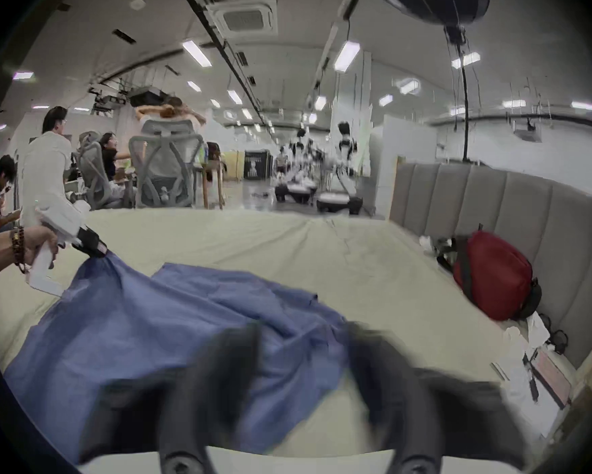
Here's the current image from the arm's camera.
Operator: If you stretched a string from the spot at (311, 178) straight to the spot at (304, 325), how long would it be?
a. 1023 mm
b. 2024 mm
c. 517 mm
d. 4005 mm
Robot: d. 4005 mm
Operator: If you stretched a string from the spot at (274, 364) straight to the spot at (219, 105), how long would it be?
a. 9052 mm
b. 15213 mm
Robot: a. 9052 mm
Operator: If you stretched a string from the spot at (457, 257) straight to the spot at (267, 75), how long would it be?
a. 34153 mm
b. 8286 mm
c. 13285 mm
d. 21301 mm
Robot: b. 8286 mm
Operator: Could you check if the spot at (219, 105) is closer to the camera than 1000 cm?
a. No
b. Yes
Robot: b. Yes
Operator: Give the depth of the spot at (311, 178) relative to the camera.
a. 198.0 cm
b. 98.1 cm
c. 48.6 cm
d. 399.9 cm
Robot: d. 399.9 cm
